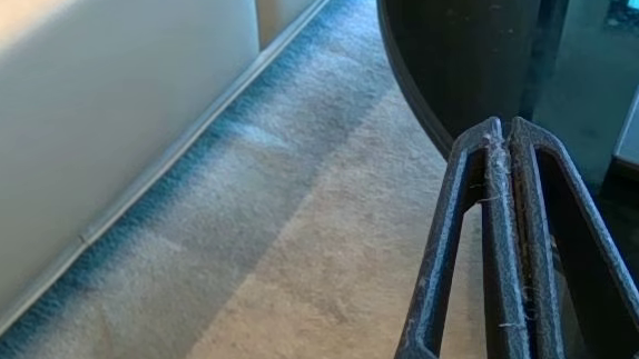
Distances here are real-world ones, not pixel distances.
Input: Determine the distance from point (390, 200) to point (200, 267).
Output: approx 277 millimetres
Input: Estimate depth: point (149, 108).
Output: Roughly 898 millimetres.
Input: From the camera, how far is point (59, 183)?
Output: I'd estimate 804 millimetres.
